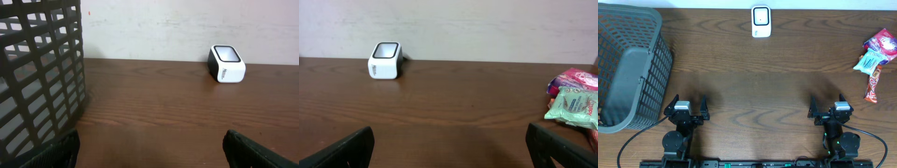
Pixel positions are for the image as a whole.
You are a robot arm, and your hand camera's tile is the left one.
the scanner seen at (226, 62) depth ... 44cm.
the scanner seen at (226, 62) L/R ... Right.
